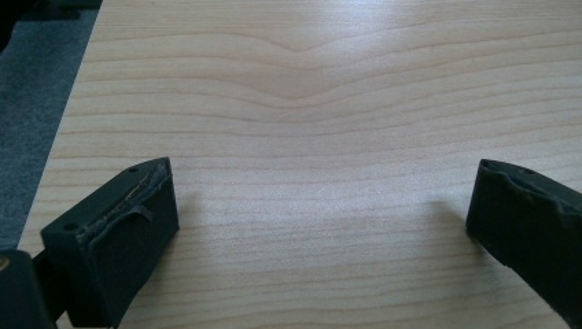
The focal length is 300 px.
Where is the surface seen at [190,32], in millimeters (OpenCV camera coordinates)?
(-45, -59, 131)

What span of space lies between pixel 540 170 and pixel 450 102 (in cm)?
3.8

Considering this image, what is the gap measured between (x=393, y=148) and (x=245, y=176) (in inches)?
2.10

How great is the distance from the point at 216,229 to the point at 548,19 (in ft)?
0.547

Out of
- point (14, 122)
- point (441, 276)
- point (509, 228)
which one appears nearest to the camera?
point (509, 228)

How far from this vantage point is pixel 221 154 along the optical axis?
106 mm

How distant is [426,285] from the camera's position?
0.287 ft

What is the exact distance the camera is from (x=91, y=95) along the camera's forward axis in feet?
0.386

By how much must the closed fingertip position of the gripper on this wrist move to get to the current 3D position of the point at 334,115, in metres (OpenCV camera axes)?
(0.006, -0.020, 0.001)

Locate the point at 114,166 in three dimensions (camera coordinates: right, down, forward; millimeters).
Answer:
(-62, 1, 105)

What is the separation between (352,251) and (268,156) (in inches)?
1.66

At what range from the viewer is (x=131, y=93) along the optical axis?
0.386ft

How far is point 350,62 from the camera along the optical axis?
0.123m

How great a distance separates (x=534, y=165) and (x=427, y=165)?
0.037 meters

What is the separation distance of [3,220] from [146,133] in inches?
32.42

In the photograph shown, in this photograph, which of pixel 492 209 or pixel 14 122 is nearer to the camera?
pixel 492 209

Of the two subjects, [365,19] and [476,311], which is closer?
[476,311]

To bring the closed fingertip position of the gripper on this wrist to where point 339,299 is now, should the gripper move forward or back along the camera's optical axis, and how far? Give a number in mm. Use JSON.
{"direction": "back", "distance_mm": 25}

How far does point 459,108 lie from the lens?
0.113m

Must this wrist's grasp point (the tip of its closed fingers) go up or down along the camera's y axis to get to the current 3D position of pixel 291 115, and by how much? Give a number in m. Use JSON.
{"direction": "up", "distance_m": 0.020}

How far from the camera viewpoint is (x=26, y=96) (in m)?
0.817

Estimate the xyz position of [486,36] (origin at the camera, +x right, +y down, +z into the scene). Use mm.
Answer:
(85, -56, 128)

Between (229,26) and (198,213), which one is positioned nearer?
(198,213)

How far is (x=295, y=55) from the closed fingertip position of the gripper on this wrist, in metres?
0.050

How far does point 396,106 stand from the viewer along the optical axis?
114mm

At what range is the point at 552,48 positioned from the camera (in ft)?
0.410

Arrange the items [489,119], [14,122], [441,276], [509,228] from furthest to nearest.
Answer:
[14,122]
[489,119]
[441,276]
[509,228]
